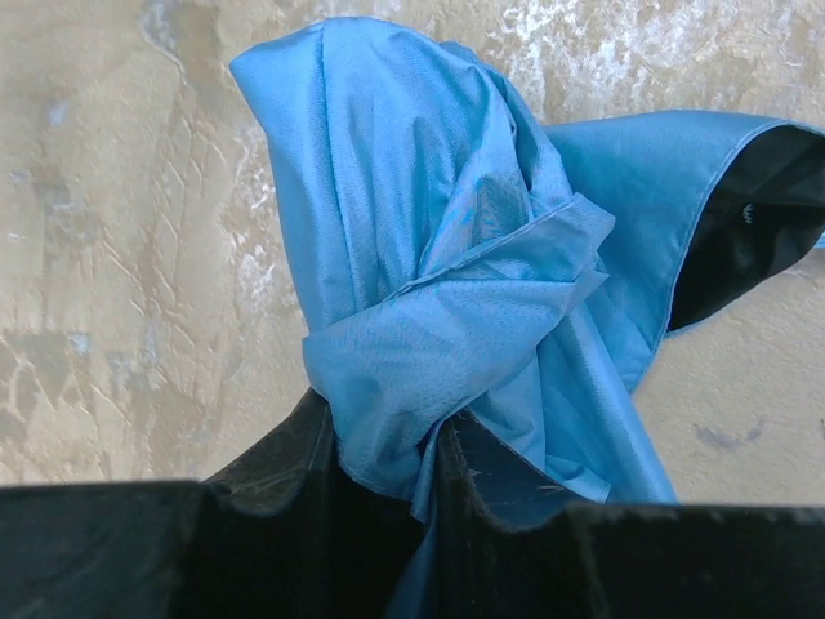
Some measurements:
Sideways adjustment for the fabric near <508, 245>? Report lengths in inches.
About 0.9 in right.

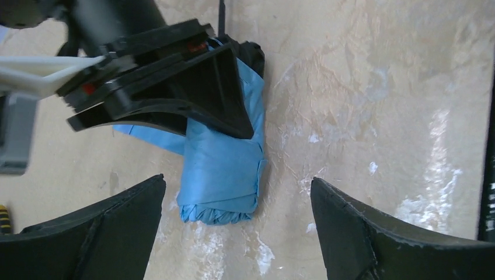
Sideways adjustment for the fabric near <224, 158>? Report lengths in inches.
About 0.5 in left.

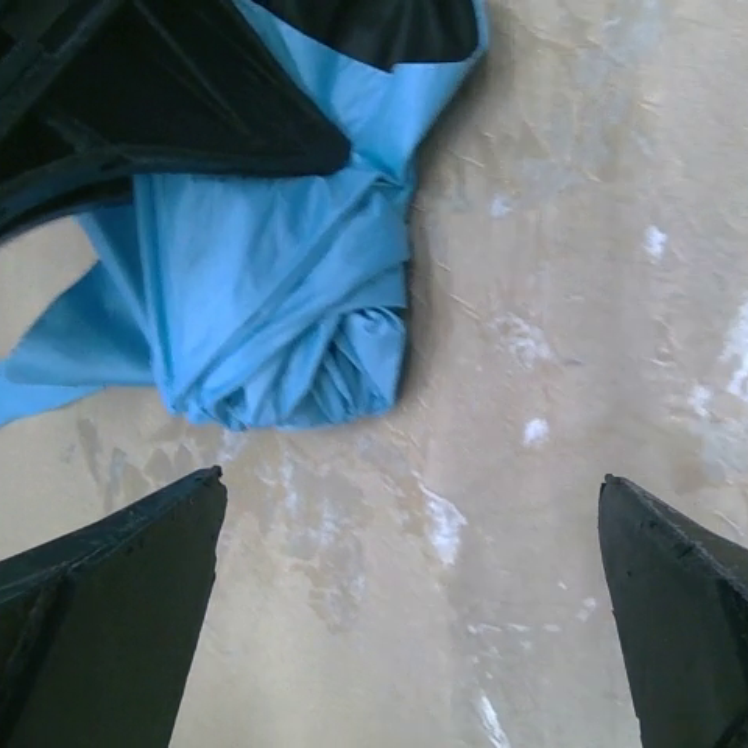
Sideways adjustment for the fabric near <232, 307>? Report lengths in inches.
About 2.4 in left.

